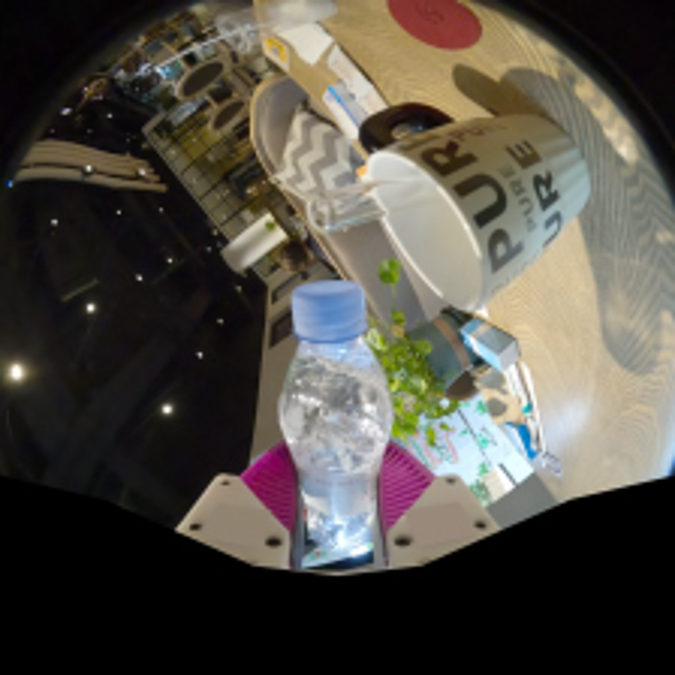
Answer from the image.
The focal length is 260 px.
the point at (x=194, y=290) range from camera	4.0m
the point at (x=203, y=275) distance from lens	4.4m
range to the point at (x=242, y=402)	3.3m
farther object (the point at (x=471, y=194) | the point at (x=480, y=477))	the point at (x=480, y=477)
d_depth(the point at (x=137, y=378), the point at (x=495, y=462))	1.1m
line length the point at (x=480, y=477) to the point at (x=471, y=194)	1.4m
the point at (x=137, y=378) to the point at (x=194, y=290) straight line	2.2m
